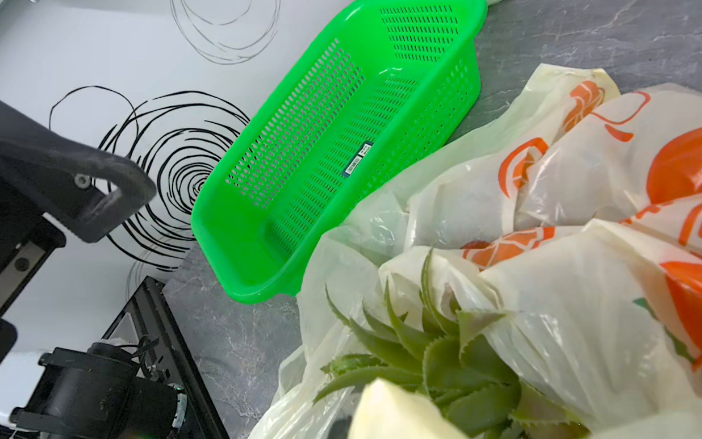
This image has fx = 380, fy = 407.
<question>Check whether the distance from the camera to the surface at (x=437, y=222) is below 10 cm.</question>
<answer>no</answer>
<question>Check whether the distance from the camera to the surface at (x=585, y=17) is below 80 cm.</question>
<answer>yes</answer>
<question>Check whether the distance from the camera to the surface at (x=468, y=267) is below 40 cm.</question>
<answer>yes</answer>
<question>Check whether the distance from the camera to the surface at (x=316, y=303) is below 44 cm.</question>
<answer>yes</answer>
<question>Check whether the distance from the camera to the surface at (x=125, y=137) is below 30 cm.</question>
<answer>no</answer>
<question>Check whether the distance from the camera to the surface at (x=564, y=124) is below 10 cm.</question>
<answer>no</answer>
